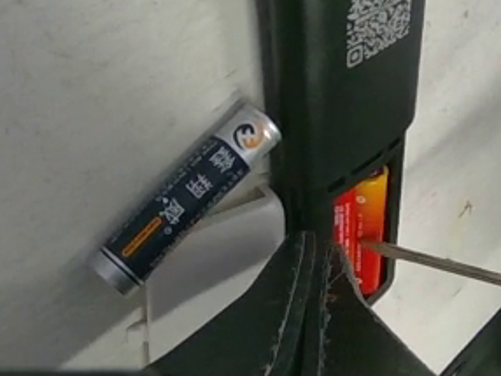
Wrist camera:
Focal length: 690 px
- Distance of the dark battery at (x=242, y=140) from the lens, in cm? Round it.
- Its depth is about 13 centimetres.
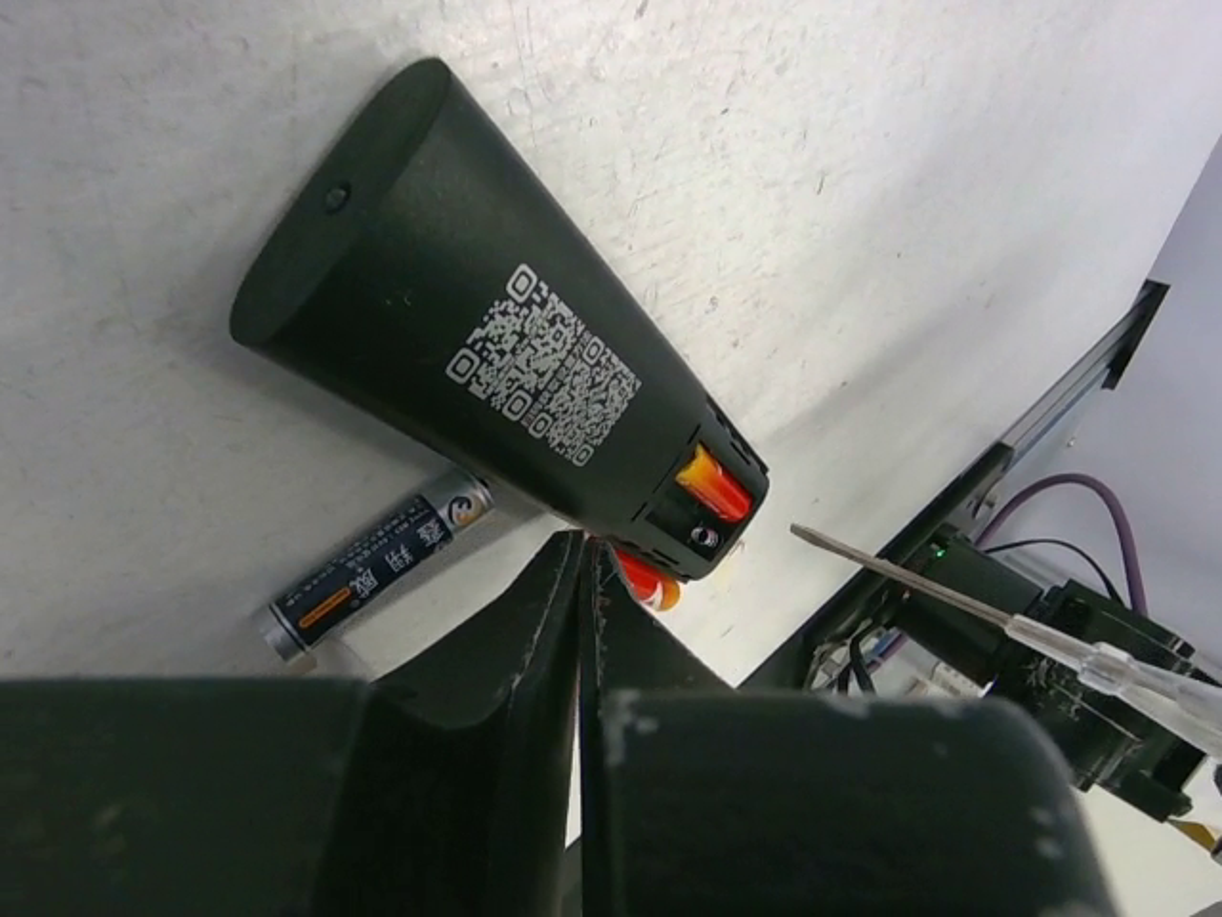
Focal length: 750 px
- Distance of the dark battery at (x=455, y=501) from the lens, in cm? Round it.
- Its depth is about 13 centimetres.
